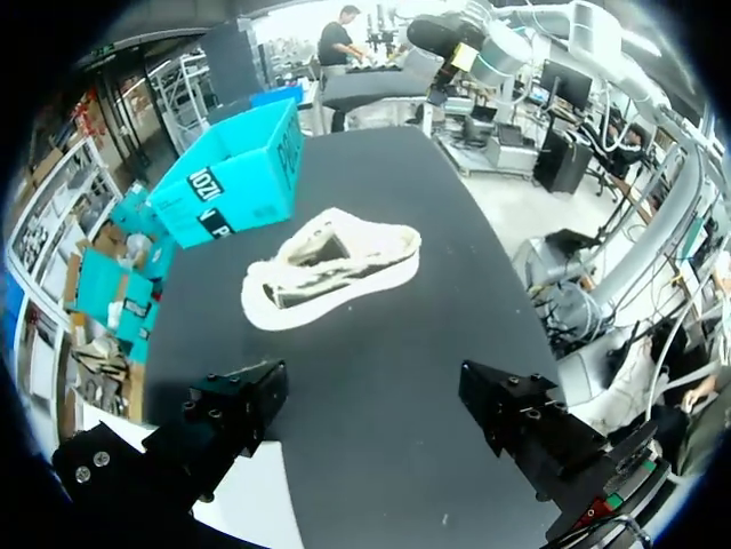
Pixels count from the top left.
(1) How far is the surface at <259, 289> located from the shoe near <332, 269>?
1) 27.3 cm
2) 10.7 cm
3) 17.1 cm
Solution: 2
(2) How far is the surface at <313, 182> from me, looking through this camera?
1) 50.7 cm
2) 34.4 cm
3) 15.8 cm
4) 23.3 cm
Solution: 1
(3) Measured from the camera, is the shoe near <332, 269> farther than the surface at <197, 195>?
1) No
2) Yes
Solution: 1
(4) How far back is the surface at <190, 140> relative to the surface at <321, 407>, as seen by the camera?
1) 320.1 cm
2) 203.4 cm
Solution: 2
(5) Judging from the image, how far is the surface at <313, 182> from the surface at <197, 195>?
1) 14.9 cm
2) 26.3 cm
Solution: 2
